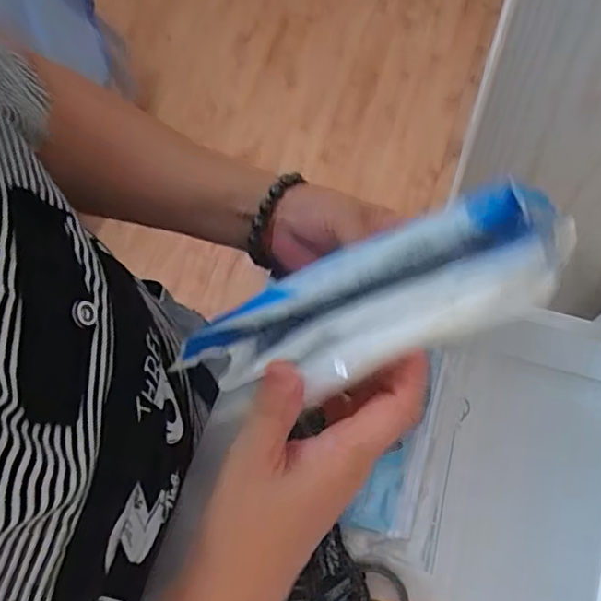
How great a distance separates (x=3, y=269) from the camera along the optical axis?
25.8 cm

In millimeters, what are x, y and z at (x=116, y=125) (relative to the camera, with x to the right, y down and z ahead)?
(-123, -119, 431)

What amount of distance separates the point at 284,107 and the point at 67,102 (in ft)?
5.184

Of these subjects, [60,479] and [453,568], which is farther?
[453,568]

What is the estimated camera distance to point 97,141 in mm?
433

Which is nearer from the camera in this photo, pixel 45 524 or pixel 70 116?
pixel 45 524

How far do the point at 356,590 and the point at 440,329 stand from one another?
0.301m

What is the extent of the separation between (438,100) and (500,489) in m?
1.360

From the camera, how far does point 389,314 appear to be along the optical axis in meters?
0.260

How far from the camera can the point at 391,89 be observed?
174.0 cm

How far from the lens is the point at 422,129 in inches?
66.71

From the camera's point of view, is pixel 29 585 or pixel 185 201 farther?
pixel 185 201

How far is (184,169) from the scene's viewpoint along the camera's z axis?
43.2 cm

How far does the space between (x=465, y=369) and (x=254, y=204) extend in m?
0.253

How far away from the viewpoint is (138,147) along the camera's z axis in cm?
43.4

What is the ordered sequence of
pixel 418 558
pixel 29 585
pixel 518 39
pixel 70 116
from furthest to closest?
pixel 418 558 > pixel 70 116 > pixel 518 39 > pixel 29 585

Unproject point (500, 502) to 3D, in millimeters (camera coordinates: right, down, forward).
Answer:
(188, 189, 503)

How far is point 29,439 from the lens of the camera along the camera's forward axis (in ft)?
0.829

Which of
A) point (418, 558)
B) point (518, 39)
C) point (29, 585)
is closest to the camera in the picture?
point (29, 585)

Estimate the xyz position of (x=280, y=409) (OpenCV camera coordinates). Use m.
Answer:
(-0.007, 0.049, 0.253)

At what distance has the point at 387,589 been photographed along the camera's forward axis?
479mm

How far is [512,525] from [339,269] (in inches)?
13.66
